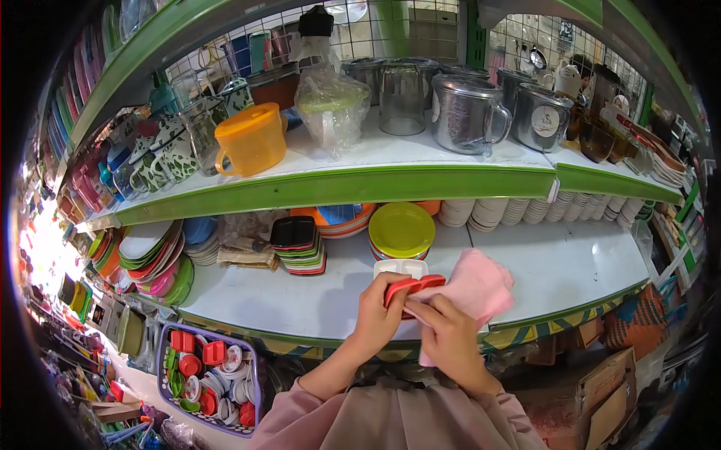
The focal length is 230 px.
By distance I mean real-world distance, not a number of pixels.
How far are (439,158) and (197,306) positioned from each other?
0.737 meters

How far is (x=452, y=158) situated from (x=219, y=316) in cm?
66.9

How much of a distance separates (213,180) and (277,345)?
0.498 meters

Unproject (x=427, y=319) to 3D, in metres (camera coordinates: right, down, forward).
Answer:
(0.074, 0.119, 0.271)

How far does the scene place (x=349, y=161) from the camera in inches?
10.09

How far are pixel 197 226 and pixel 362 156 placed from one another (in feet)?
1.714

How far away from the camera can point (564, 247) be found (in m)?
0.547

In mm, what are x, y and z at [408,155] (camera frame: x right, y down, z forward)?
(44, -82, 255)

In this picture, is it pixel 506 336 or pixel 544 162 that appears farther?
pixel 506 336

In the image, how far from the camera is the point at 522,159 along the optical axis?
24.2 cm

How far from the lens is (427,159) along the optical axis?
24.7 centimetres

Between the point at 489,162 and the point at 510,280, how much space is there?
9.42 inches

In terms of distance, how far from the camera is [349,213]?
2.084ft

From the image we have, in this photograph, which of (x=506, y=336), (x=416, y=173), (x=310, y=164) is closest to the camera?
(x=416, y=173)

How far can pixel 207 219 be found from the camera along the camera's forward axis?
0.517 meters

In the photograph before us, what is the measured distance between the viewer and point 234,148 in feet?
0.754

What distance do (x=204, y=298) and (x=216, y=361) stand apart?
20.7cm

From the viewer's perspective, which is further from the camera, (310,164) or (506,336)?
(506,336)

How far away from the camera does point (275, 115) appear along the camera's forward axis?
23.4 centimetres

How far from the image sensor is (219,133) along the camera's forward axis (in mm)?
217

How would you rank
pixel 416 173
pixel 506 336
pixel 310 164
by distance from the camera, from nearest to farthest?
pixel 416 173
pixel 310 164
pixel 506 336

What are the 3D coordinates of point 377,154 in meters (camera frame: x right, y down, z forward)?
(0.009, -0.084, 0.261)
